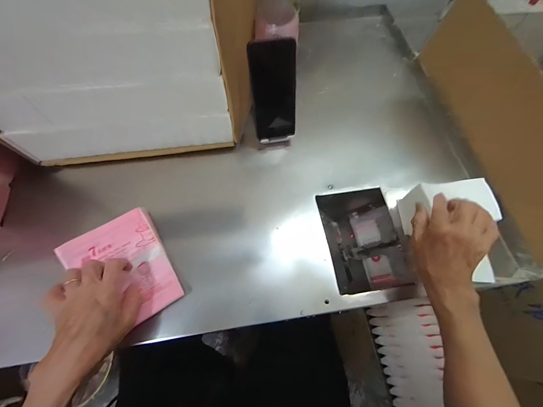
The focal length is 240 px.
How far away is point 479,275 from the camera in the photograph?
0.387 meters

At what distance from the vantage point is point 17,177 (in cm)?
43.0

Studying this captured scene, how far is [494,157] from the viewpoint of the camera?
0.411 m

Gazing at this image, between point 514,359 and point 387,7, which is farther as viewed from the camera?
point 387,7

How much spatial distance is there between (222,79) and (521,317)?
2.429 feet

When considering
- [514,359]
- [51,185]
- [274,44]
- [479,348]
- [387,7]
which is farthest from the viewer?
[387,7]

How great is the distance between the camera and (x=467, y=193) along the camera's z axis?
364 mm

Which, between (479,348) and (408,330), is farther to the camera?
(408,330)

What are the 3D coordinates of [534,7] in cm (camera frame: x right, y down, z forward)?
(80.7, -60.0, 73.2)

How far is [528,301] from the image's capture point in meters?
0.485

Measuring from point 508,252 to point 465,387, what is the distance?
0.243m

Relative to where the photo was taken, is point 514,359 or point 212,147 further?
point 514,359

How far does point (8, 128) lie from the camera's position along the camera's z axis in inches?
14.13

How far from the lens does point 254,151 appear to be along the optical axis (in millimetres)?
502

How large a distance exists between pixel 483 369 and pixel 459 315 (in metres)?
0.056

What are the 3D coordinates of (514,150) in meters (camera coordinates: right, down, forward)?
(0.388, -0.085, 0.382)

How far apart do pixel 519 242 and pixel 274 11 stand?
1.799 feet

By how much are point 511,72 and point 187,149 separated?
550 millimetres

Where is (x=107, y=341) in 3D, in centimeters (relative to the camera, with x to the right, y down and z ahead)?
(-18.4, 15.4, 26.7)

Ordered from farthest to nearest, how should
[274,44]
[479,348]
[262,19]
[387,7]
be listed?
[387,7] > [262,19] > [274,44] > [479,348]

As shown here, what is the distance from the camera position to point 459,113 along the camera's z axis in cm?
45.9

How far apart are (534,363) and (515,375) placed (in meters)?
0.088

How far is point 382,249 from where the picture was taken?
51.9 cm
